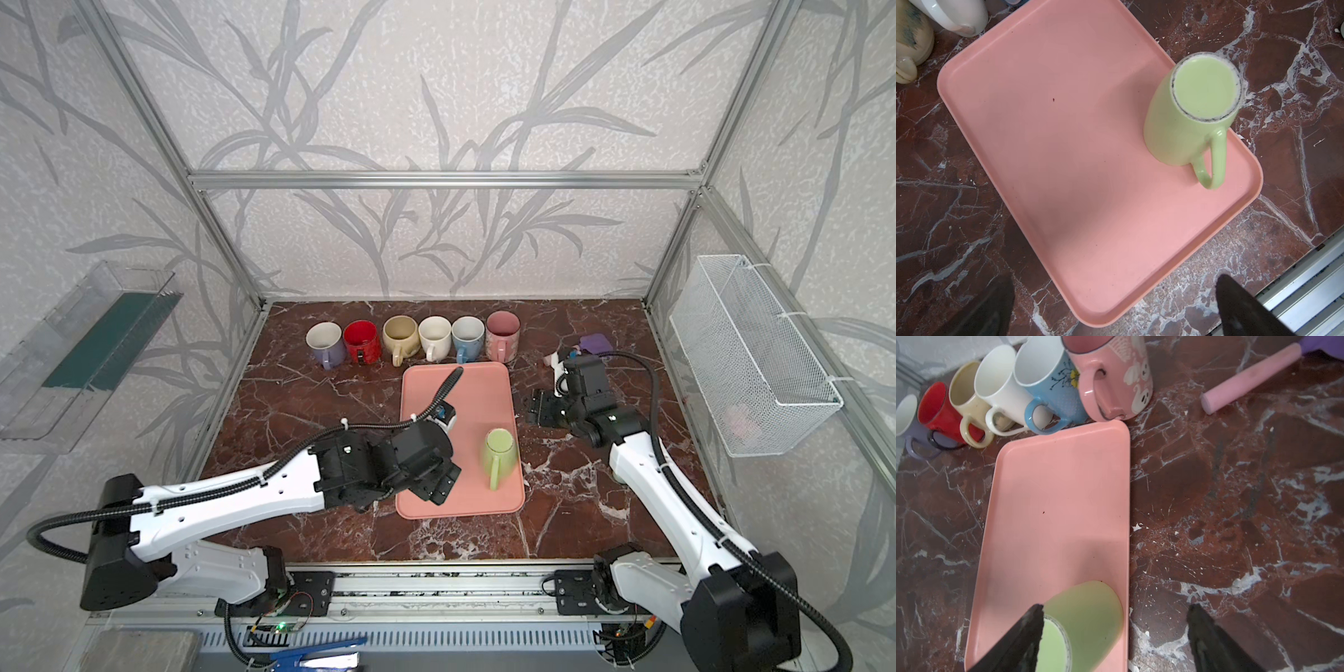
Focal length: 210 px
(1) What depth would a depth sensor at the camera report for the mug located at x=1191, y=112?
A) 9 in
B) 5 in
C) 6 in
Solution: C)
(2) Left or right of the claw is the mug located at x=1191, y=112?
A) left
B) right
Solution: B)
